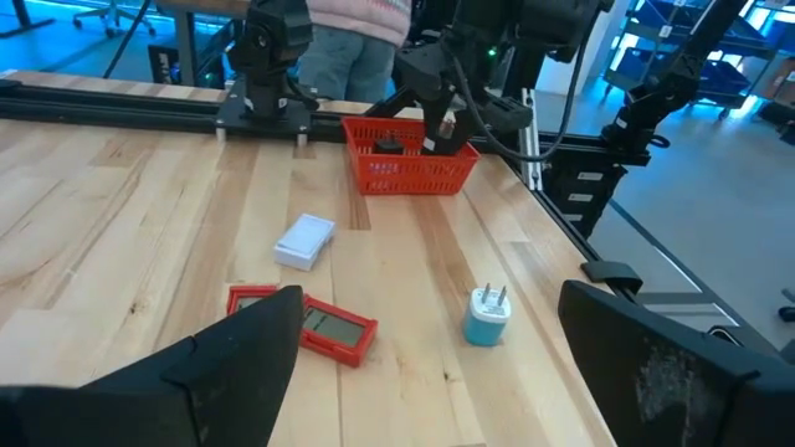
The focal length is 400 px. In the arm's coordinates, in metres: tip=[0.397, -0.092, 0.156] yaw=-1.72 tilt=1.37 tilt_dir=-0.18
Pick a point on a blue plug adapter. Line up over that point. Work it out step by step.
Blue plug adapter: pixel (487, 317)
Where the gripper would land: below the image
Gap right in the image ~ 0.074 m
Gap up in the image ~ 0.135 m
Image right, in the arm's axes = (cos(yaw), sin(yaw)) = (cos(-1.72), sin(-1.72)) = (-0.149, -0.989)
Image up, in the arm's axes = (-sin(yaw), cos(yaw)) = (0.989, -0.149)
Move = gap right * image right + gap up * image up = 0.074 * (-0.149, -0.989) + 0.135 * (0.989, -0.149) = (0.122, -0.093) m
Target = tip + move = (0.397, -0.092) + (0.122, -0.093) = (0.519, -0.185) m
Length of the move = sqrt(0.122**2 + (-0.093)**2) = 0.153 m
Lined up to begin with (within 0.02 m)? 0.153 >= 0.02, so no
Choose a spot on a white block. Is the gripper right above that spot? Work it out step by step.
White block: pixel (304, 241)
Where the gripper would land: below the image
Gap right in the image ~ -0.077 m
Gap up in the image ~ 0.219 m
Image right, in the arm's axes = (cos(yaw), sin(yaw)) = (cos(-1.72), sin(-1.72)) = (-0.149, -0.989)
Image up, in the arm's axes = (-sin(yaw), cos(yaw)) = (0.989, -0.149)
Move = gap right * image right + gap up * image up = -0.077 * (-0.149, -0.989) + 0.219 * (0.989, -0.149) = (0.228, 0.044) m
Target = tip + move = (0.397, -0.092) + (0.228, 0.044) = (0.625, -0.048) m
Length of the move = sqrt(0.228**2 + 0.044**2) = 0.232 m
Lined up (within 0.02 m)? 0.232 >= 0.02, so no
